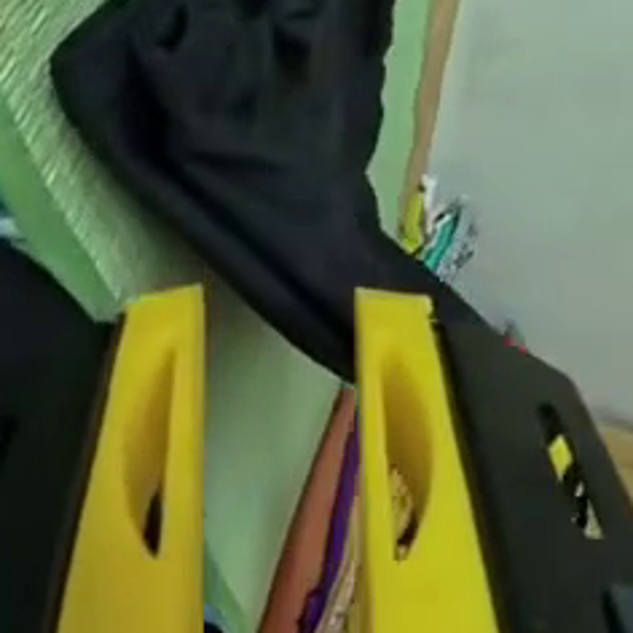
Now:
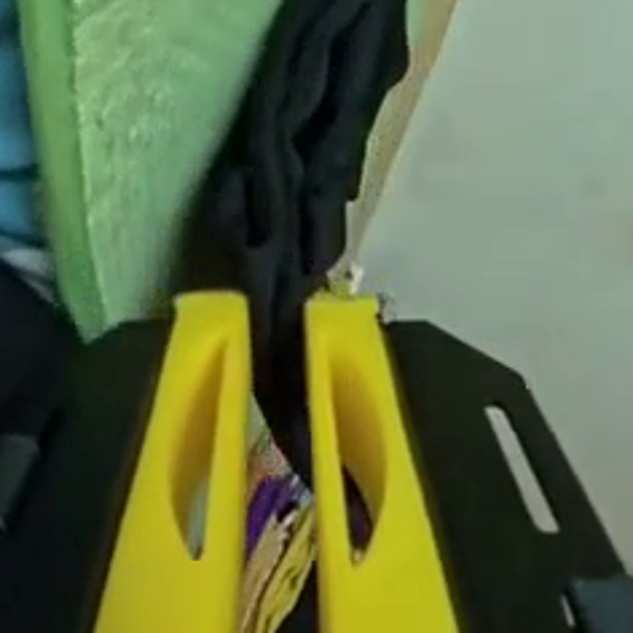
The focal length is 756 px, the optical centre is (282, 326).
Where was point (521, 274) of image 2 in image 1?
[594, 157]
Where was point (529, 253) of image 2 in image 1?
[599, 134]
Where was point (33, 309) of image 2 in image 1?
[26, 273]
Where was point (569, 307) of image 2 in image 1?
out of view
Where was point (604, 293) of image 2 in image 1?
out of view
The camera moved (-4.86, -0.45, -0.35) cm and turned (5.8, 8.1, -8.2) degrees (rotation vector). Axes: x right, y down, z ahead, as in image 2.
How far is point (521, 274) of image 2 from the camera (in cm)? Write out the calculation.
Match in image 1: (594, 157)
Lens distortion: too large to triangulate
Estimated depth ~ 158.4 cm
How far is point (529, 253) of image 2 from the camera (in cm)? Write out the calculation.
Match in image 1: (599, 134)
Lens distortion: too large to triangulate
Estimated depth ~ 153.2 cm
